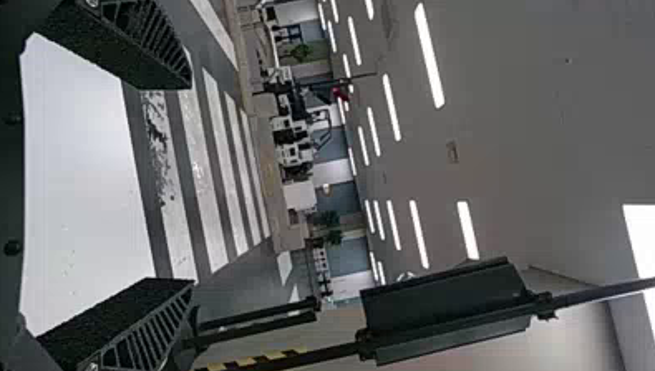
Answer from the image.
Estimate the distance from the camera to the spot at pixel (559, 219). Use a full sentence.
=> The camera is separated from the spot at pixel (559, 219) by 2.55 m.
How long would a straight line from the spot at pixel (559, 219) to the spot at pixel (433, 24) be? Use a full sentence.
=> The straight-line distance between the spot at pixel (559, 219) and the spot at pixel (433, 24) is 2.64 m.
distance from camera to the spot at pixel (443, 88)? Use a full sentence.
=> The image puts the spot at pixel (443, 88) at a depth of 4.17 m.
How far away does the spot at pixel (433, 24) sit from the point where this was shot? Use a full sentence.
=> In camera coordinates, the spot at pixel (433, 24) has a depth of 4.09 m.
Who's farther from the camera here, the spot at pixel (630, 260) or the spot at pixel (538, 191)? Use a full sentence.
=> In this photo, of the spot at pixel (630, 260) and the spot at pixel (538, 191), the more distant one is the spot at pixel (538, 191).
